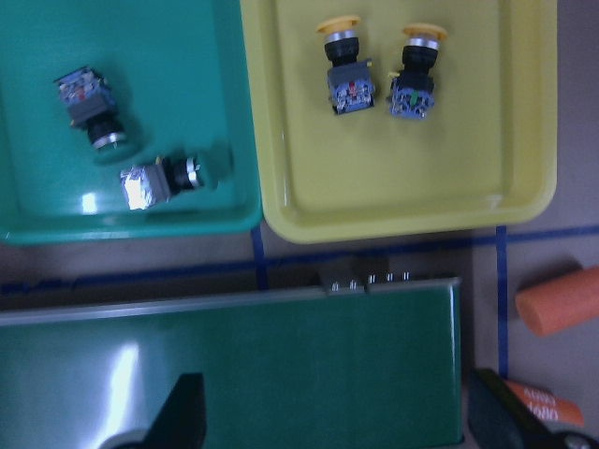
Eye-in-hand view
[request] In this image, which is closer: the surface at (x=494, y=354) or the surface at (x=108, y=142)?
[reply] The surface at (x=108, y=142)
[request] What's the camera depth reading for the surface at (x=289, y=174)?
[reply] 15.9 inches
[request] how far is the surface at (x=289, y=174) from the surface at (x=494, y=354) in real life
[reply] 11.1 inches
